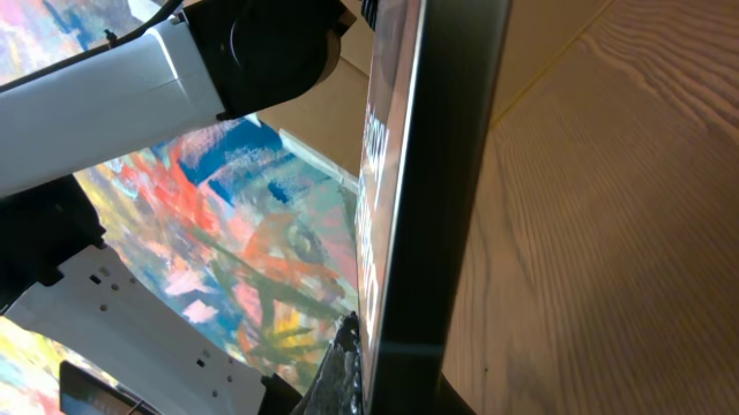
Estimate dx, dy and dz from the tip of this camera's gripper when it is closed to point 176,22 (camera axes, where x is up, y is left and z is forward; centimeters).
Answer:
(12.5, 9.3, 8.7)

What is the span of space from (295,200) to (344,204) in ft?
0.41

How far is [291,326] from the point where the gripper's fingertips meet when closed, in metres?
1.19

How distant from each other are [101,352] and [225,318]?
1057 mm

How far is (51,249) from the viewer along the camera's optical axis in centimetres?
27.4

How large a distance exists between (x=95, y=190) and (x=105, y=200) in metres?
0.04

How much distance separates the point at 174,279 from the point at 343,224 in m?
0.65

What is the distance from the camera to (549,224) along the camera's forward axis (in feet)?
1.29

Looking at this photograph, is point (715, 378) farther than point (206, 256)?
No

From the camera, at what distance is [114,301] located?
0.959ft

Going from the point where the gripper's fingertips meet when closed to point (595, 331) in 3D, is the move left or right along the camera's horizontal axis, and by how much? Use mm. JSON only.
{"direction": "right", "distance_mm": 168}

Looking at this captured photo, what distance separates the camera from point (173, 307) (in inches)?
50.73

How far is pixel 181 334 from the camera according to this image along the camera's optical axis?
319 mm

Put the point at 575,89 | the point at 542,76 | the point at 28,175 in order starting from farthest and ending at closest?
the point at 542,76 → the point at 575,89 → the point at 28,175

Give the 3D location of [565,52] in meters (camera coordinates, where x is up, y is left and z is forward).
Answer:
(0.251, -0.325, 0.607)

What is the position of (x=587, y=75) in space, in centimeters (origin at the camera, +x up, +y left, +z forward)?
(17.6, -29.7, 50.0)

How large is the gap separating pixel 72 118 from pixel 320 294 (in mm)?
937

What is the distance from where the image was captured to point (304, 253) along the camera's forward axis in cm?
101.6

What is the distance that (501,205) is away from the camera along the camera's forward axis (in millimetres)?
502

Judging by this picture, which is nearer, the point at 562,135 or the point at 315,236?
the point at 562,135

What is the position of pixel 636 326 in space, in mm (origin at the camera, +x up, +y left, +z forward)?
(-81, -180, 246)

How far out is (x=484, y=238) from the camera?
0.49m

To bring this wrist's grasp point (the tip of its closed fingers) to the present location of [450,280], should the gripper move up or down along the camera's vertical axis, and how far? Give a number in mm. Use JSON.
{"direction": "up", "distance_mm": 25}

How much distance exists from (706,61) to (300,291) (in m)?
0.99

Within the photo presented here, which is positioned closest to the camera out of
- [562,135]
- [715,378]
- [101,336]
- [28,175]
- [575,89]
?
[715,378]

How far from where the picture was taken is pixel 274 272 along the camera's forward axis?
1.08 metres

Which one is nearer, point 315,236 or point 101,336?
point 101,336
